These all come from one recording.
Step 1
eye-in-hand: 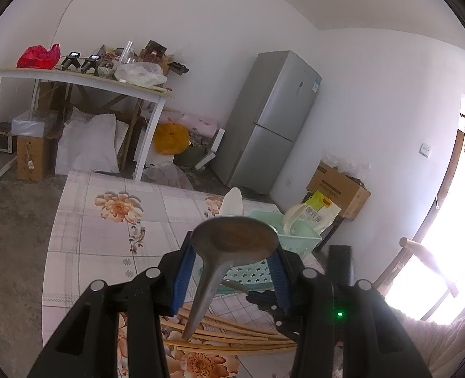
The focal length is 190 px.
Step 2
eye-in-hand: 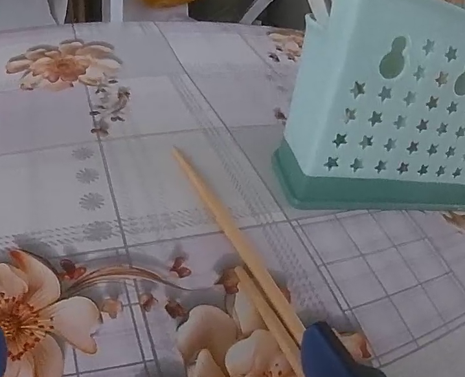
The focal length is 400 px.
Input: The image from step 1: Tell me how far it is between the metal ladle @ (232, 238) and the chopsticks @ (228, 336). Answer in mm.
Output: ~226 millimetres.
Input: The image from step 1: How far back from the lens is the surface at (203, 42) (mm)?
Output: ~1619 millimetres.
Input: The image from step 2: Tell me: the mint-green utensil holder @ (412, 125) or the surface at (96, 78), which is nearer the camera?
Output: The mint-green utensil holder @ (412, 125).
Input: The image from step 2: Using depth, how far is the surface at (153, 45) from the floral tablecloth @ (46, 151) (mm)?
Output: ~210 millimetres.
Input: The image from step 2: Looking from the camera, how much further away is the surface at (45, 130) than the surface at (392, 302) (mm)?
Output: ~63 millimetres.
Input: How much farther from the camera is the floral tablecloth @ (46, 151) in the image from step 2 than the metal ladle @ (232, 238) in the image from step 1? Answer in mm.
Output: 149 millimetres.
